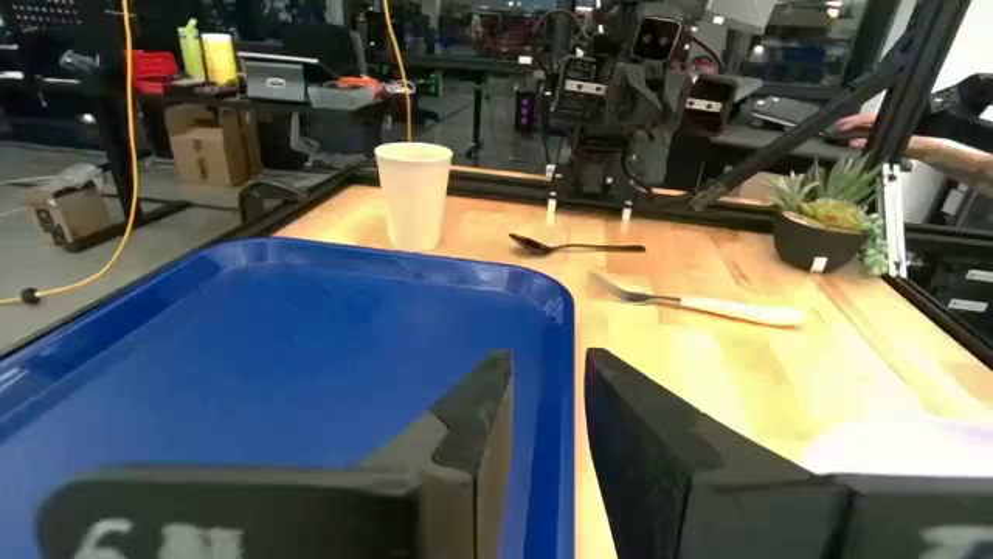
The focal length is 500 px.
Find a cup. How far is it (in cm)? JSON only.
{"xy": [415, 163], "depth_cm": 53.4}
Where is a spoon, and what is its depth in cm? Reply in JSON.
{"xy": [536, 247], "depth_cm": 60.6}
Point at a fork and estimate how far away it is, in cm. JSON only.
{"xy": [784, 317], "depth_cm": 49.7}
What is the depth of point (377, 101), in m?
2.29
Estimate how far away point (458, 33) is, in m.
3.27
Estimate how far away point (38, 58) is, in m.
2.62
